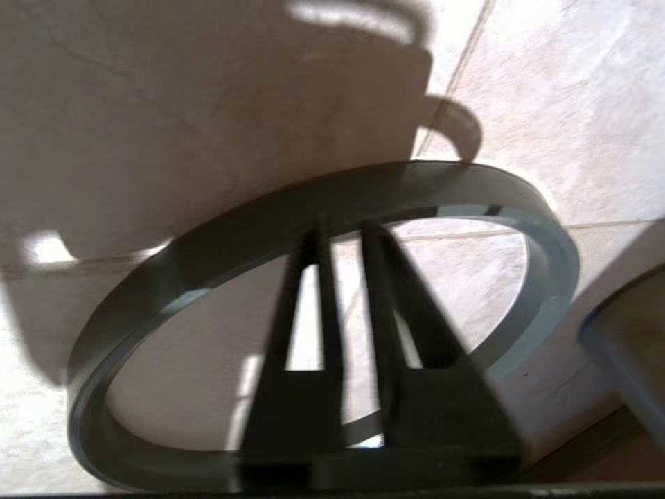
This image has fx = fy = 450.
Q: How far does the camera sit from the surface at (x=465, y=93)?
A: approximately 13.7 centimeters
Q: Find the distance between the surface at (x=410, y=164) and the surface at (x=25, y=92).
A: approximately 10.6 centimeters
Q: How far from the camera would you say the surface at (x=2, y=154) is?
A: approximately 9.8 centimeters
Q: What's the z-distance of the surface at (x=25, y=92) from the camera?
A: approximately 9.1 centimeters
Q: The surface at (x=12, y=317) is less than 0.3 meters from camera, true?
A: yes
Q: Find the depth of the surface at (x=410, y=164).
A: approximately 14.7 centimeters
